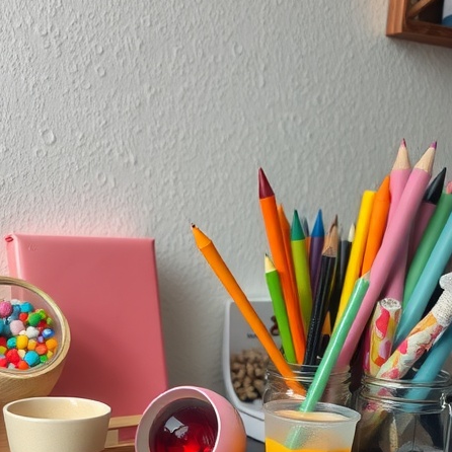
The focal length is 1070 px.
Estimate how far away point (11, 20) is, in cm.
64.9
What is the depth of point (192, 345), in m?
0.754
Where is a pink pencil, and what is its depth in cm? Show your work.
Location: (391, 247)
Endpoints: (343, 366), (435, 142)
Span in the image = √((435 - 343)² + (366 - 142)²) = 242 px
Physical span ≈ 14.4 cm
Depth = focal length · physical span / span in the image = 1070 · 14.4 / 242 = 63.7 cm
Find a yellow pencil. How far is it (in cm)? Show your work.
Location: (244, 306)
Endpoints: (193, 225), (302, 393)
Span in the image = √((302 - 193)² + (393 - 225)²) = 200 px
Physical span ≈ 11.7 cm
Depth = focal length · physical span / span in the image = 1070 · 11.7 / 200 = 62.6 cm
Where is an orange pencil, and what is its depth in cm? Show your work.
Location: (282, 264)
Endpoints: (260, 170), (300, 363)
Span in the image = √((300 - 260)² + (363 - 170)²) = 197 px
Physical span ≈ 11.9 cm
Depth = focal length · physical span / span in the image = 1070 · 11.9 / 197 = 64.6 cm
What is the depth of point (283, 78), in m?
0.760
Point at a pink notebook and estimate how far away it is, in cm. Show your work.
Location: (101, 313)
Endpoints: (64, 236), (145, 406)
Span in the image = √((145 - 64)² + (406 - 236)²) = 188 px
Physical span ≈ 12.0 cm
Depth = focal length · physical span / span in the image = 1070 · 12.0 / 188 = 68.3 cm
